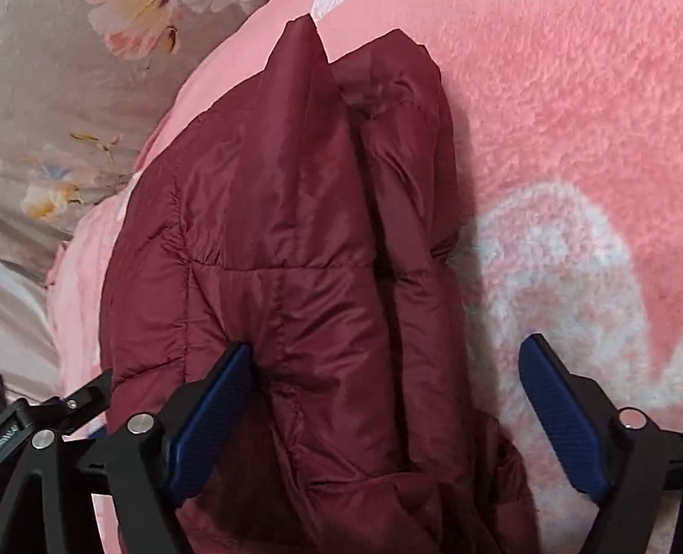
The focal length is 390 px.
The depth at the point at (214,184) is 13.9 cm.
As far as I can tell, the point at (548,57) is 13.2 cm from the camera.
From the viewpoint of this photo, the point at (482,76) is 15.8 cm away.
As the crow flies, the point at (214,184) to the point at (556,17) is 17.5 cm.
The distance from the camera to the point at (527,110) is 13.3 cm.
Along the camera's viewing axis, the point at (556,17) is 13.3 cm out.
